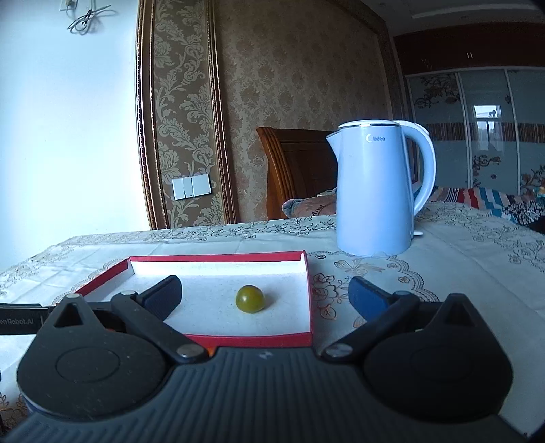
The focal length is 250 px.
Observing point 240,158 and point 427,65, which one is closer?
point 240,158

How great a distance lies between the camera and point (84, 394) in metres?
0.033

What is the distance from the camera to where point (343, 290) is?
313mm

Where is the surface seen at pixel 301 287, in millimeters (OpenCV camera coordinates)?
(50, 98, 335)

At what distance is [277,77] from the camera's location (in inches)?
55.11

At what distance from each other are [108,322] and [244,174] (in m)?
1.264

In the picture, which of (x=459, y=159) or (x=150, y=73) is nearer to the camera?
(x=150, y=73)

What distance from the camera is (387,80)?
2325mm

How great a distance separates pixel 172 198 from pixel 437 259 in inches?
38.51

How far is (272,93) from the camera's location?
4.544ft

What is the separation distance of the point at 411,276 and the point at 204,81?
1154mm

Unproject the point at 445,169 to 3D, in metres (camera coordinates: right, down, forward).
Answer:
(2.499, -0.639, 2.828)

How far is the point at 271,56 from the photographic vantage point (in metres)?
1.354

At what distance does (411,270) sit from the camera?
1.080 feet

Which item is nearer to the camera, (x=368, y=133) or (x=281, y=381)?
(x=281, y=381)

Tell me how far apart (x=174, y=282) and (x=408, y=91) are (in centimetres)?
399.0

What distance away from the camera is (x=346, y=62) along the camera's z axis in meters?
1.853
